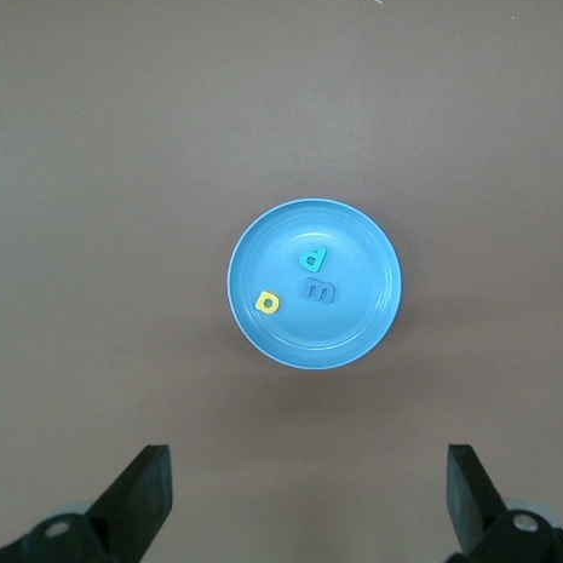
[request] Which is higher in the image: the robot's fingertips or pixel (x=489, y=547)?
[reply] In the image, the robot's fingertips appear higher than pixel (x=489, y=547).
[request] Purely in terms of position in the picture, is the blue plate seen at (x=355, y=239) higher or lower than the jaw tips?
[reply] The blue plate seen at (x=355, y=239) is higher in the picture.
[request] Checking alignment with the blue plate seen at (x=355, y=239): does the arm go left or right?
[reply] Right, no doubt.
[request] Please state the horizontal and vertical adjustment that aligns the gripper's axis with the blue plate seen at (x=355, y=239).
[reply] It's 0.027 m right and 0.073 m up in the gripper's frame.
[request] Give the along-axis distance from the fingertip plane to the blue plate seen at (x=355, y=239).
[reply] About 0.388 m, forward only.
